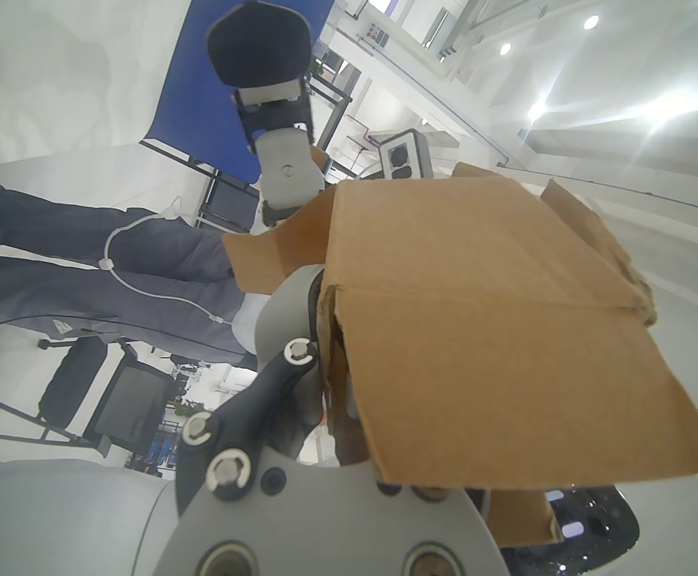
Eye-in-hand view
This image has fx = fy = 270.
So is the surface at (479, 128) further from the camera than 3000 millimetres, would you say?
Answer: yes
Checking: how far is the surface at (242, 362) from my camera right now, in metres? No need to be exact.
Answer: approximately 0.84 metres
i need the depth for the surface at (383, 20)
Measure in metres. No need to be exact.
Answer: approximately 4.80 metres
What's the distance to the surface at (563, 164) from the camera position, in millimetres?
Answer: approximately 5428 millimetres
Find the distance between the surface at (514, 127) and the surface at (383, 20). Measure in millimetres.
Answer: approximately 3301 millimetres
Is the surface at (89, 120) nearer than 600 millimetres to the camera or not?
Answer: yes
